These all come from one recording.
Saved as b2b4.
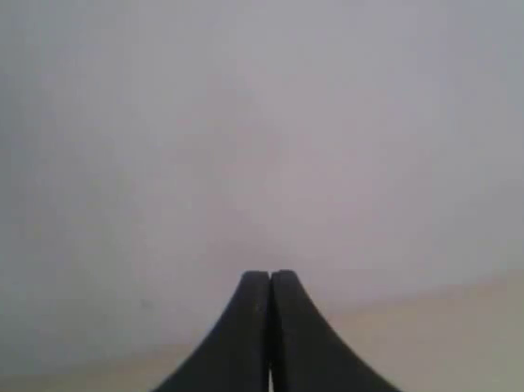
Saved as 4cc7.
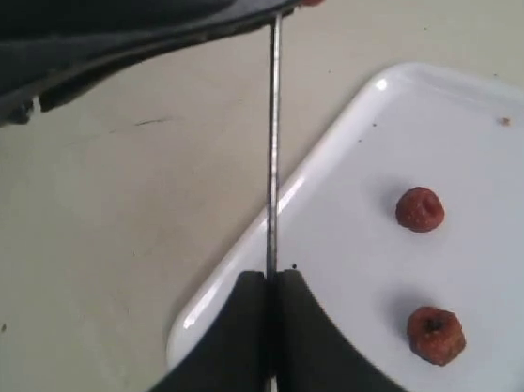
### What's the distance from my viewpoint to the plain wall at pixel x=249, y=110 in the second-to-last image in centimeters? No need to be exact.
54 cm.

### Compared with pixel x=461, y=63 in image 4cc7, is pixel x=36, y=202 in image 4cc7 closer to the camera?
No.

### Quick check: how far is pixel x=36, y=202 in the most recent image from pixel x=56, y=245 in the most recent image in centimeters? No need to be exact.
8 cm.

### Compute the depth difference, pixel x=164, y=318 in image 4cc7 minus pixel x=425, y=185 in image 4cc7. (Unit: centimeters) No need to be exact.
6 cm.

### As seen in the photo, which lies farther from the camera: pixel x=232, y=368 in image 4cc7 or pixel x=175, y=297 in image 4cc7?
Pixel x=175, y=297 in image 4cc7.

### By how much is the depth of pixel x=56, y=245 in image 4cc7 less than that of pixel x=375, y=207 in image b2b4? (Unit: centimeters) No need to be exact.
17 cm.

